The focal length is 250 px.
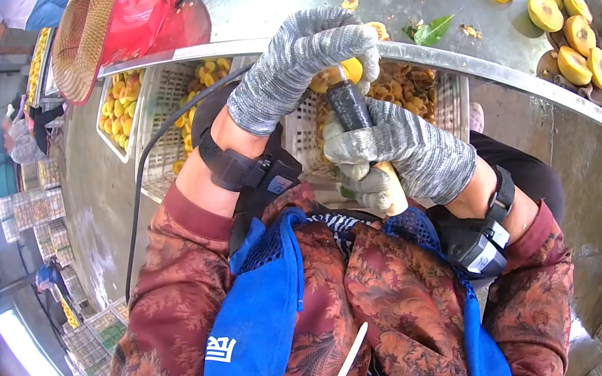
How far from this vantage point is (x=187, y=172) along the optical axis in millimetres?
212

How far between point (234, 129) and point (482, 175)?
0.691ft

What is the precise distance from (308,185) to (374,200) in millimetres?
229

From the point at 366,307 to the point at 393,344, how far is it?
0.170ft

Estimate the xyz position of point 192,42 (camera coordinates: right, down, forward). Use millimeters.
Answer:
(-214, -263, 368)

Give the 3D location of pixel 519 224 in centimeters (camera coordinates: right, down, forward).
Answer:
(19.6, 3.9, 15.6)

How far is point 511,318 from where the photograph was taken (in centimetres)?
13.8

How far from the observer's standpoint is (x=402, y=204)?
0.616 ft

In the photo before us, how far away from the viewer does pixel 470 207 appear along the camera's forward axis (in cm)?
18.1

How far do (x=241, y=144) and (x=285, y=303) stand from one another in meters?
0.129

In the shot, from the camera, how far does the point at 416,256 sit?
0.713ft

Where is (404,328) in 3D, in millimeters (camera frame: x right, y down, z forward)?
(78, 115, 161)

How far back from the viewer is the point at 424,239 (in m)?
0.297

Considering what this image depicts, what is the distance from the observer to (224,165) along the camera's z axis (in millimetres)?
205

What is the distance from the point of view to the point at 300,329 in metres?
0.153

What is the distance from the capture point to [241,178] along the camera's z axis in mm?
217

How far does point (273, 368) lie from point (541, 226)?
253mm
